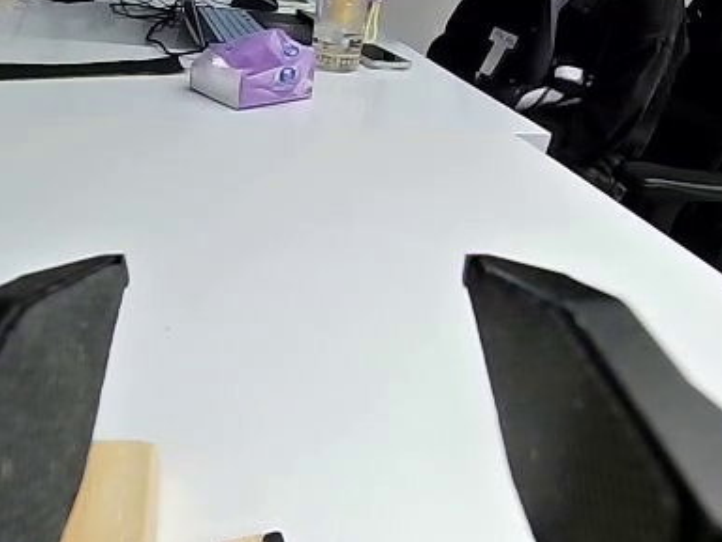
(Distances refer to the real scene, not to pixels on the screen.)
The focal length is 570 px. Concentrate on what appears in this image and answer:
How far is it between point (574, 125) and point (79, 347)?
3.316ft

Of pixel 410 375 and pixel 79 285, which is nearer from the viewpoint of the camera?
pixel 79 285

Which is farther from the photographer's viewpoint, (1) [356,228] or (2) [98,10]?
(2) [98,10]

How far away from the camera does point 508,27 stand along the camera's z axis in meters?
1.01

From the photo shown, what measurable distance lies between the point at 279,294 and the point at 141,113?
30.6 cm

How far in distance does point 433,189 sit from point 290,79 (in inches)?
9.36

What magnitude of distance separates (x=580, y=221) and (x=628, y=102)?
0.61 m

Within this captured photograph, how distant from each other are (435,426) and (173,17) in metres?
0.87

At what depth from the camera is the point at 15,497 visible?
0.07 metres

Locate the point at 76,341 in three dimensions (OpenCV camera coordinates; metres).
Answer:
(-0.041, 0.010, 0.080)

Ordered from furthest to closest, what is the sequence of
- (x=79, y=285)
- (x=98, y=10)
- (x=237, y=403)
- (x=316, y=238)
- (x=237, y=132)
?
(x=98, y=10) → (x=237, y=132) → (x=316, y=238) → (x=237, y=403) → (x=79, y=285)

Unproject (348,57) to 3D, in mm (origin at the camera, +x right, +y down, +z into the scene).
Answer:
(-17, -295, 771)

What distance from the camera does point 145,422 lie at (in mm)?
234

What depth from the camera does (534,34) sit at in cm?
98.9

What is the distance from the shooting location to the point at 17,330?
65 mm

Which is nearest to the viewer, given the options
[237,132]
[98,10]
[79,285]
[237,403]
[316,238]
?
[79,285]

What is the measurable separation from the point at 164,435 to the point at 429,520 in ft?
0.35

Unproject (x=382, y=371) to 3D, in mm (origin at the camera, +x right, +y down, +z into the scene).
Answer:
(10, 48, 281)

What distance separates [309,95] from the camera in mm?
633

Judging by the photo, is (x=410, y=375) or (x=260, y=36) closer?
(x=410, y=375)

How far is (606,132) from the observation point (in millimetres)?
958

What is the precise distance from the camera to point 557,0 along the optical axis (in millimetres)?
976

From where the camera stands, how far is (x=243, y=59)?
1.893ft
